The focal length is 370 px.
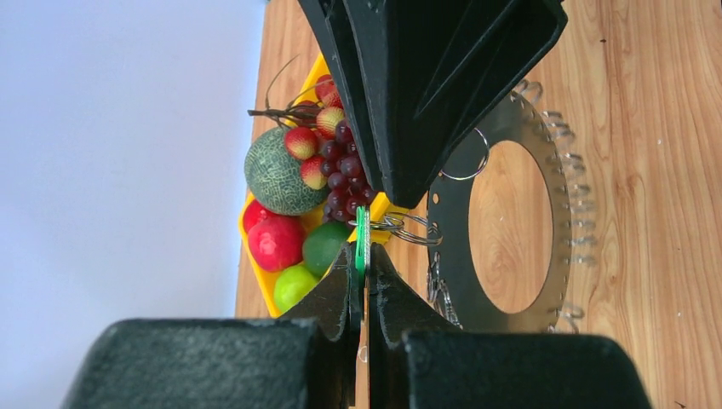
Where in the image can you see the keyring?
[580,188]

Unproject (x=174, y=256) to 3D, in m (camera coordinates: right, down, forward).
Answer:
(-0.352, 0.088, 0.668)

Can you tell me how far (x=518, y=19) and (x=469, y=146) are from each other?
0.892 feet

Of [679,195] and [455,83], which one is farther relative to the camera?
[679,195]

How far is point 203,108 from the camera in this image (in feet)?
2.38

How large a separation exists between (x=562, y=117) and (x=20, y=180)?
2.346 ft

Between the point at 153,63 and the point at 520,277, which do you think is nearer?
the point at 520,277

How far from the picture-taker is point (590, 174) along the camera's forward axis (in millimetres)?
289

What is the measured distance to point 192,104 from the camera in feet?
2.34

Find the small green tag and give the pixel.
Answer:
(362, 239)

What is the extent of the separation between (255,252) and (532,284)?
33.6 cm

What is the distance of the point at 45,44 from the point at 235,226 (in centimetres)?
41.5

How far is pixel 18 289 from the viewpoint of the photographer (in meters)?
0.53

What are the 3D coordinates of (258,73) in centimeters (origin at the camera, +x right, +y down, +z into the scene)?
(-23.6, -29.0, 79.2)

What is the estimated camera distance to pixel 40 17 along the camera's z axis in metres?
0.57

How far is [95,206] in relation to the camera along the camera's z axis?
1.951 ft

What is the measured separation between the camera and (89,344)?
0.57m

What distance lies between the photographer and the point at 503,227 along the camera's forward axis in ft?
1.10

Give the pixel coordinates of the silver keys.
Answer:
[455, 247]

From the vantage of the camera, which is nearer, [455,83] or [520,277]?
[455,83]
